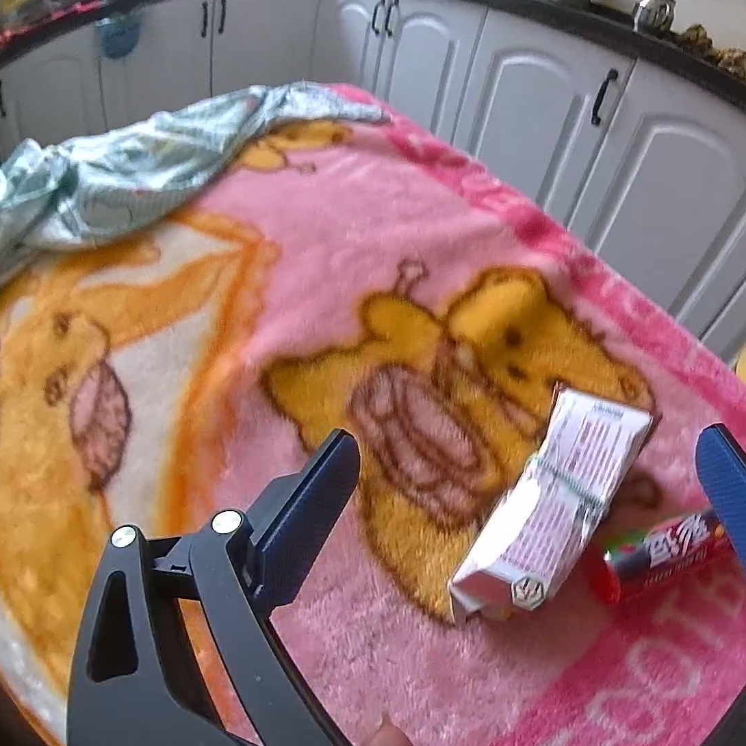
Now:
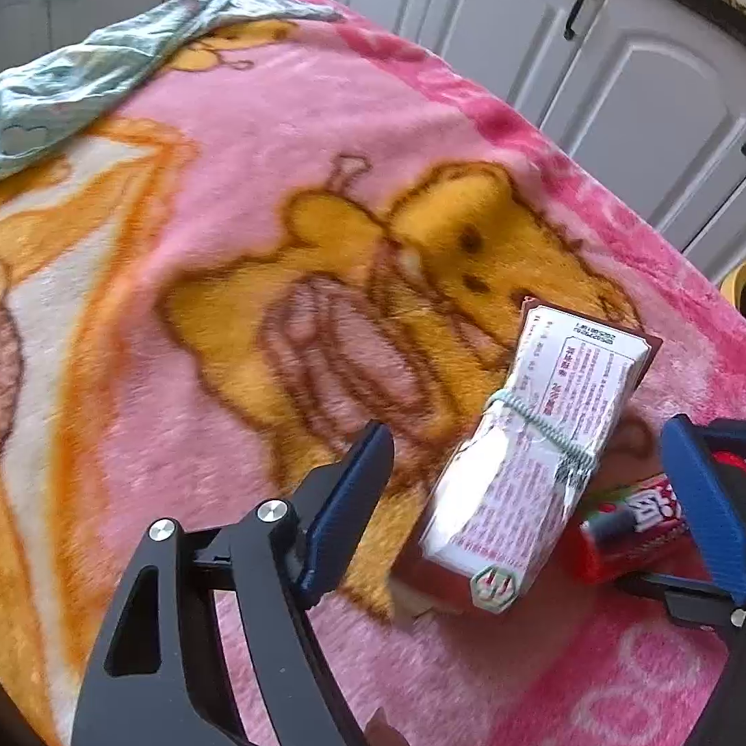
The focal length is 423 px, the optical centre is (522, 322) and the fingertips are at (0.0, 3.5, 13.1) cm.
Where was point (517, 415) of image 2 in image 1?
[548, 470]
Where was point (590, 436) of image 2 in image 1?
[602, 487]
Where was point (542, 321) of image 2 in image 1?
[568, 401]
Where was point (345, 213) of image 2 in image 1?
[411, 314]
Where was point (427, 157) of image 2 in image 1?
[474, 263]
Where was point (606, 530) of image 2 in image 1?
[626, 564]
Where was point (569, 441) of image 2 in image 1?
[586, 490]
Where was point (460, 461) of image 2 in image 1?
[504, 504]
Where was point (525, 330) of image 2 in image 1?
[555, 409]
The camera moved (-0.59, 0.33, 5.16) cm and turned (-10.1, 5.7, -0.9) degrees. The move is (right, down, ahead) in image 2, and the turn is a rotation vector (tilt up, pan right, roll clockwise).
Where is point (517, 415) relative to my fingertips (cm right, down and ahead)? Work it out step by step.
Match in image 1: (548, 470)
Lens distortion: too large to triangulate
Depth by eye ≈ 13.2 cm
Right of the camera = (x - centre x) × depth / focal length = (517 - 522) × 13.2 / 423 = -0.2 cm
Down from the camera = (y - centre y) × depth / focal length = (415 - 322) × 13.2 / 423 = 2.9 cm
From the fingertips = (right, down, depth) - fingertips = (-0.2, 2.9, 13.2) - (0.0, 3.5, 13.1) = (-0.2, -0.6, 0.1) cm
Would closing now pinch that exact spot? yes
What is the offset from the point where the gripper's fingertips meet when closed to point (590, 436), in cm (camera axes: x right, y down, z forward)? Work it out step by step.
Match in image 1: (602, 487)
Lens distortion: too large to triangulate
Depth by eye ≈ 13.6 cm
Right of the camera ≈ 2.3 cm
Down from the camera ≈ 3.8 cm
From the fingertips = (right, down, depth) - fingertips = (2.3, 3.8, 13.6) - (0.0, 3.5, 13.1) = (2.3, 0.3, 0.5) cm
Would closing now pinch that exact spot? maybe
